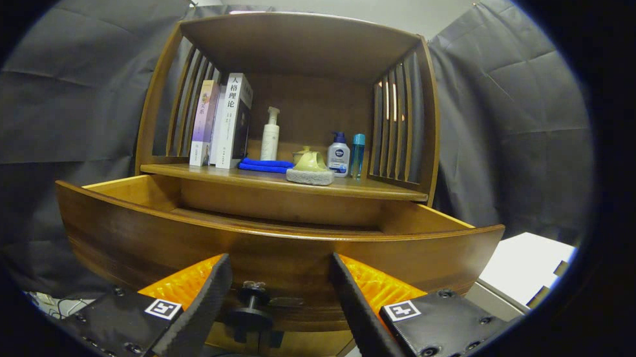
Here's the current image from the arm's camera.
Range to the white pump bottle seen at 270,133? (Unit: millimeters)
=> 548 millimeters.
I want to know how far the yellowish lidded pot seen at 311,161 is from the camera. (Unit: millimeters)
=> 352 millimeters.
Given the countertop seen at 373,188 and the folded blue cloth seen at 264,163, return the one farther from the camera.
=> The folded blue cloth.
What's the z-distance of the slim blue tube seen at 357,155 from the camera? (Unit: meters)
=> 0.594 meters.
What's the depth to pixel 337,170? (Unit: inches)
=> 22.9 inches.
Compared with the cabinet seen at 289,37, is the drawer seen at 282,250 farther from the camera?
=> No.
